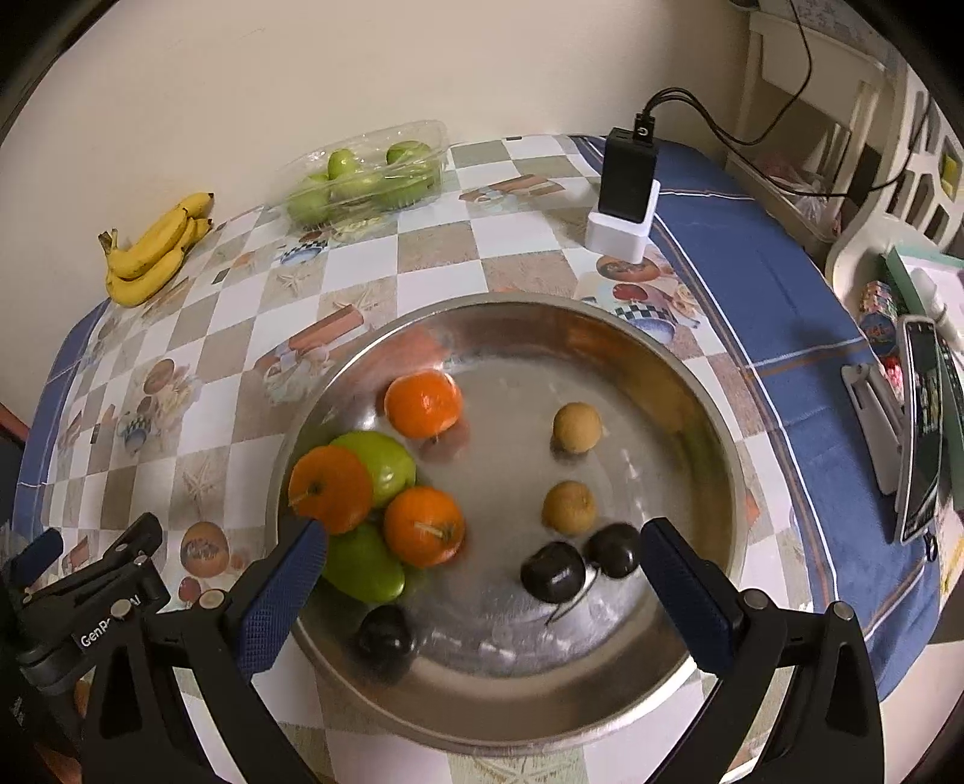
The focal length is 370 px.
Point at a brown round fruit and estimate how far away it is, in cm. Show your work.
Position in the image: (567, 507)
Opposite edges: (559, 532), (583, 484)
Apparent size = √((583 − 559)² + (532 − 484)²) = 54 px
Physical size ≈ 2.4 cm
Distance = focal length × physical size ÷ apparent size = 370 × 2.4 ÷ 54 = 16.4 cm
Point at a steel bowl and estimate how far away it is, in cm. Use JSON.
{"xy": [500, 676], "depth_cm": 14.5}
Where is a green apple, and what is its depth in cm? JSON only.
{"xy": [363, 567], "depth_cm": 14.9}
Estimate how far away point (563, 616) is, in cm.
15.5
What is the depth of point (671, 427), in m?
0.179
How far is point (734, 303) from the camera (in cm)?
23.0
